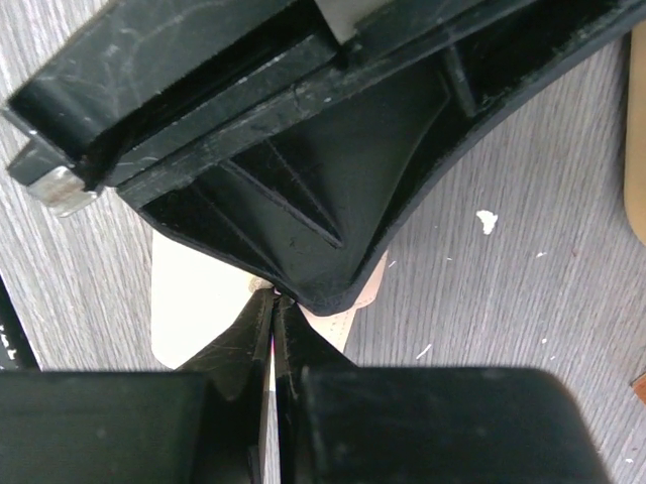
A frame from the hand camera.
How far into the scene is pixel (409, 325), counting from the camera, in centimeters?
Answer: 18.7 cm
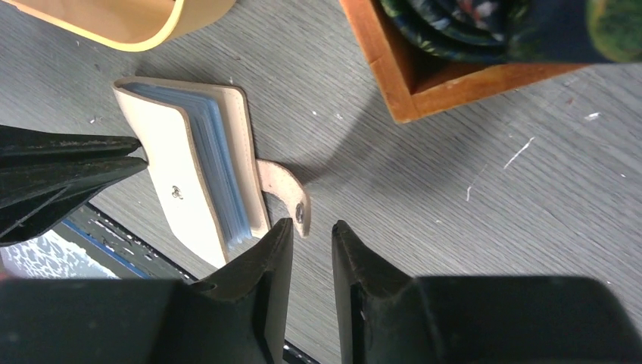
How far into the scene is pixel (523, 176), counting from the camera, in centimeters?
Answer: 12.9 cm
